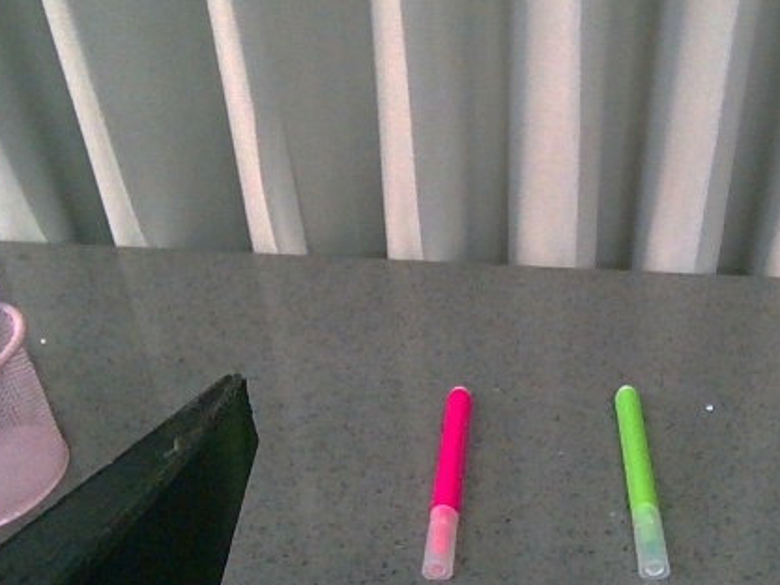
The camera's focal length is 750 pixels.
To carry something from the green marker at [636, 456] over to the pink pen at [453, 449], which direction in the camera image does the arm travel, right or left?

left

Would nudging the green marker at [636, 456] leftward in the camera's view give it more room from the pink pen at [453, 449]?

no

